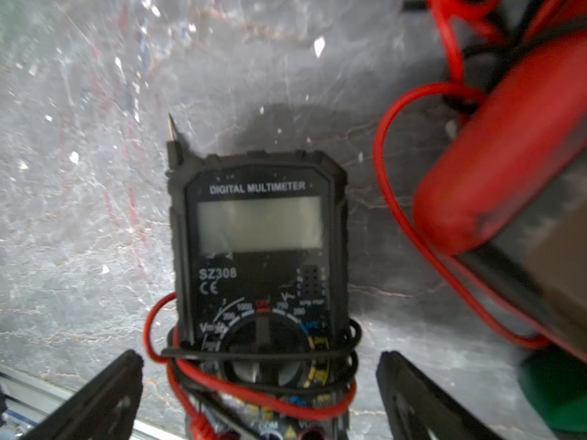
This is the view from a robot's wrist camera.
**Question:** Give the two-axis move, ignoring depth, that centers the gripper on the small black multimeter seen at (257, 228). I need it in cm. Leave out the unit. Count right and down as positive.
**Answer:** [-0.4, -4.7]

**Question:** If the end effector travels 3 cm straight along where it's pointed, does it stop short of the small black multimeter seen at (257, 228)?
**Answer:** No.

